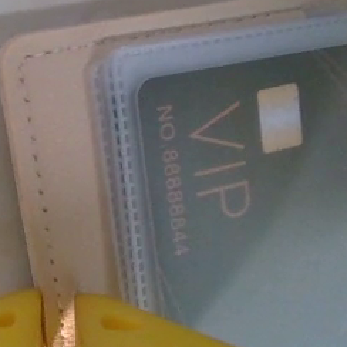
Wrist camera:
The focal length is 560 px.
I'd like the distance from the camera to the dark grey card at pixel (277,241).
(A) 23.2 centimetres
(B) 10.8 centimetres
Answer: B
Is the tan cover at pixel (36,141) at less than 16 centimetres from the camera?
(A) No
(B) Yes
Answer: B
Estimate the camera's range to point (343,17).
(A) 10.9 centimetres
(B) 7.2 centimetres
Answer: A
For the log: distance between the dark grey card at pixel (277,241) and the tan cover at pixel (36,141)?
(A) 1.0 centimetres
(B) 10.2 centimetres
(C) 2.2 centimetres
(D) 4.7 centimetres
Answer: D
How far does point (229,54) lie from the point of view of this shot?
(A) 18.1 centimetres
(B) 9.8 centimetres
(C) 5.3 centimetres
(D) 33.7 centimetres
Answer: B
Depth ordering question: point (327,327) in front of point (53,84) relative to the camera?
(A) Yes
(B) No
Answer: B
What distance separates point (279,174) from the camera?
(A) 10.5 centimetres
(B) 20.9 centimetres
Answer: A
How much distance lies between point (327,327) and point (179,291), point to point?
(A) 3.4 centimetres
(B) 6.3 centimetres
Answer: A
